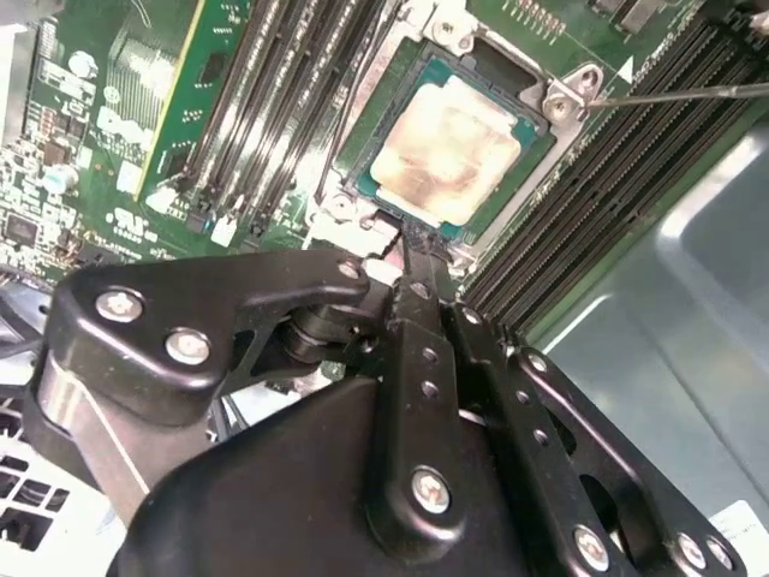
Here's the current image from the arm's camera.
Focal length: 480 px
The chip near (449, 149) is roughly 4 centimetres across.
